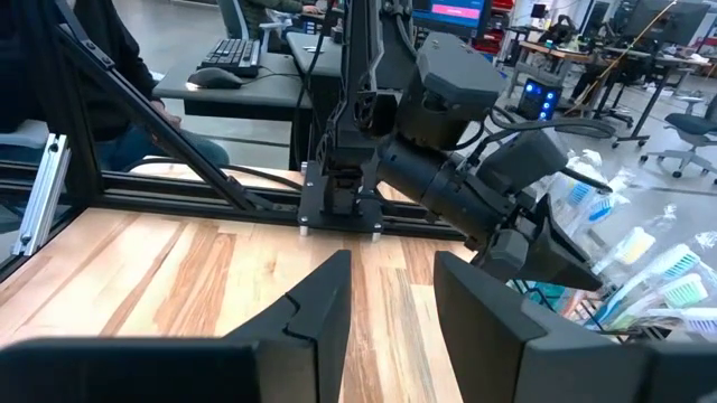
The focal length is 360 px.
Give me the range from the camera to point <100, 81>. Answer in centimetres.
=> 42.7 centimeters
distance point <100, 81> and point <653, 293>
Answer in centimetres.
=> 59.0 centimeters
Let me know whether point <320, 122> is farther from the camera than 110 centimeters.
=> No
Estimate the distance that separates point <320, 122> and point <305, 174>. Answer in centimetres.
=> 28.0 centimeters
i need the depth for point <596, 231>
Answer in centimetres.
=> 33.6 centimeters
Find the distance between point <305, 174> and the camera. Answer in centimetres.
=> 66.9 centimeters
